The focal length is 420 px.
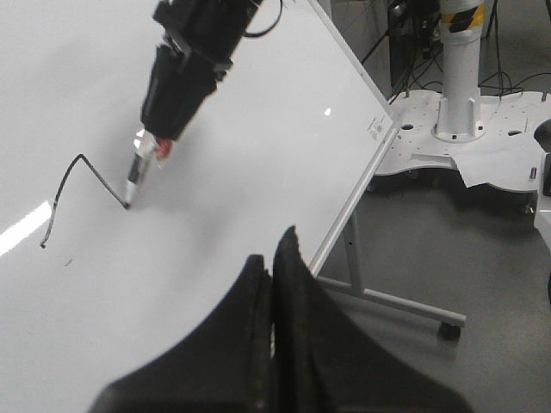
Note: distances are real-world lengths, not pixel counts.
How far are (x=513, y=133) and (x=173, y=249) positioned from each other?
175.1cm

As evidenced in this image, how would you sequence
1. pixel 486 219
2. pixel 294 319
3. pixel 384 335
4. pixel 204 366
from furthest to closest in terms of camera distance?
pixel 486 219 → pixel 384 335 → pixel 294 319 → pixel 204 366

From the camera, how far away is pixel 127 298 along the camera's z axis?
15.45 inches

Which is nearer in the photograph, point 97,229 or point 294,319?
point 294,319

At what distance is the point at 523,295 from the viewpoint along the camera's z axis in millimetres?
1316

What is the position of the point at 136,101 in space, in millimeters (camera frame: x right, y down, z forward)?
(-149, -91, 451)

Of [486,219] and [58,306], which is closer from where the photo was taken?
[58,306]

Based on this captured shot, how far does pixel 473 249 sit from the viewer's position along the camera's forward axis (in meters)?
1.499

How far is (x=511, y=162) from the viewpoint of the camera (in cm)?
162.1

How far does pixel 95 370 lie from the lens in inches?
14.27

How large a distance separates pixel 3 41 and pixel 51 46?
0.132ft

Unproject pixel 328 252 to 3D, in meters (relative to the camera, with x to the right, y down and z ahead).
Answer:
(0.073, 0.091, 0.588)

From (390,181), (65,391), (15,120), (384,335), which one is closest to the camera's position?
(65,391)

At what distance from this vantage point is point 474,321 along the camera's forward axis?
1278 mm

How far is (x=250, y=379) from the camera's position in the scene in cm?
6.1

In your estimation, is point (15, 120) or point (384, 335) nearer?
point (15, 120)

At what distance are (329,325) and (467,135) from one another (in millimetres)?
1949

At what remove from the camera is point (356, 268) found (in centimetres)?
124.3

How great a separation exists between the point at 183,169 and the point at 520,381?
3.666 ft

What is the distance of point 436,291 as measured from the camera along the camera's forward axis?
4.562 ft

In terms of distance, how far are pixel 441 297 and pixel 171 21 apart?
4.265 feet

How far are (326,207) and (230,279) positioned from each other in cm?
20.7

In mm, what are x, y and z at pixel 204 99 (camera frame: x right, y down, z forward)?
(-64, -78, 376)
